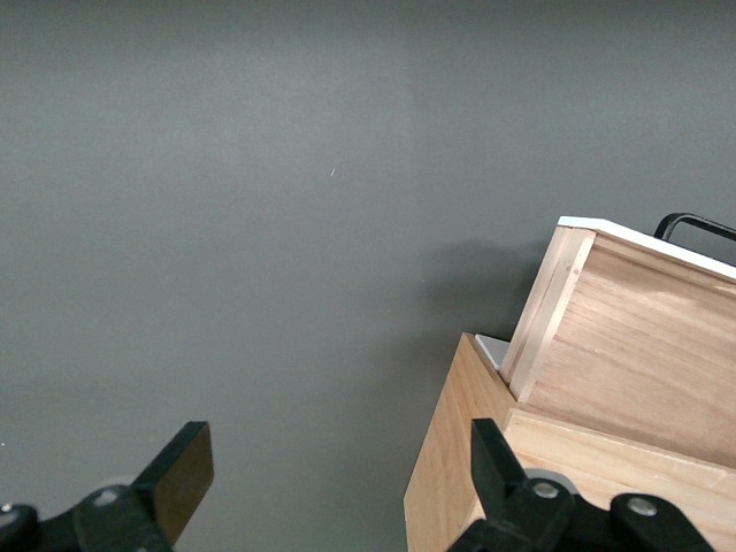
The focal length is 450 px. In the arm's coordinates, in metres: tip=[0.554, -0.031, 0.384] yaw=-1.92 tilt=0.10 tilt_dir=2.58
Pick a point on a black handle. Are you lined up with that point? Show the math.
Black handle: pixel (665, 229)
Going straight down, the gripper lands at: (369, 273)
Error right in the image ≈ 0.262 m
Error up in the image ≈ 0.059 m
Image right, in the arm's axes = (cos(yaw), sin(yaw)) = (cos(-1.92), sin(-1.92)) = (-0.342, -0.940)
Image up, in the arm's axes = (-sin(yaw), cos(yaw)) = (0.940, -0.342)
Move = error right × image right + error up × image up = 0.262 × (-0.342, -0.940) + 0.059 × (0.940, -0.342) = (-0.034, -0.266) m
Target = tip + move = (0.554, -0.031) + (-0.034, -0.266) = (0.520, -0.297) m
Length of the move = √((-0.034)² + (-0.266)²) = 0.268 m
Lined up (within 0.02 m)? 0.268 ≥ 0.02, so no
